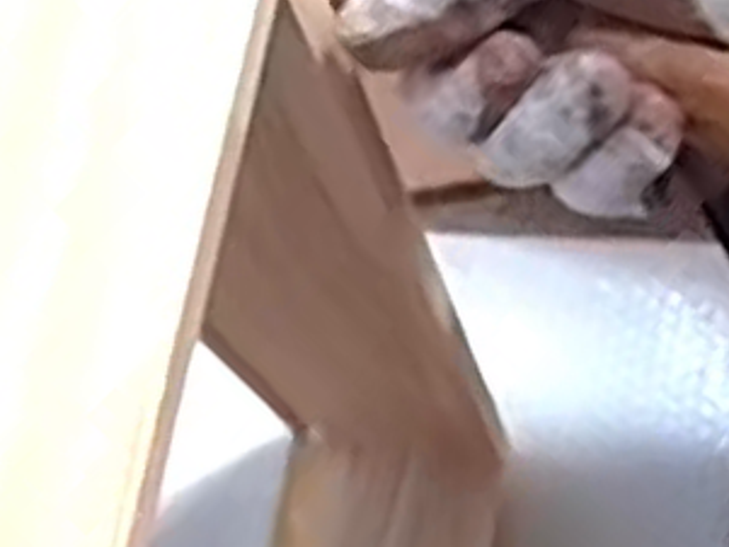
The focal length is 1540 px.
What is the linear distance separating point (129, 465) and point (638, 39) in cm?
14.6

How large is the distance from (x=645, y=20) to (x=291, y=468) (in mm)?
521

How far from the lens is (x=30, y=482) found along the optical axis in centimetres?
27.6

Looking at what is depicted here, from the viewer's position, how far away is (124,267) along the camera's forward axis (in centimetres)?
29.0

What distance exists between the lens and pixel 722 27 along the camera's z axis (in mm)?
329

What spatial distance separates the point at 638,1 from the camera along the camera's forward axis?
333 millimetres

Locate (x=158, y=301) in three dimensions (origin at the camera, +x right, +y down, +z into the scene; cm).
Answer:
(-3.7, 0.5, 28.6)

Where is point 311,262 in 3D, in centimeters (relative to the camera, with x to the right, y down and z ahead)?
(-2.5, -0.5, 75.2)

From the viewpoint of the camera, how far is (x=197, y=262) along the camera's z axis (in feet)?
0.948

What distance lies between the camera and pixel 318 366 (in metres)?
0.779

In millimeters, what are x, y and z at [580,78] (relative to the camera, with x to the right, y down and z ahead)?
(47, -42, 330)

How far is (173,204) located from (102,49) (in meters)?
0.037

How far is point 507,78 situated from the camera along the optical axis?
341 millimetres

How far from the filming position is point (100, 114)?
0.303 metres

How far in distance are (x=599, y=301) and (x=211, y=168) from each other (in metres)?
0.552

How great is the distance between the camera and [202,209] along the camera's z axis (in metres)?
0.292
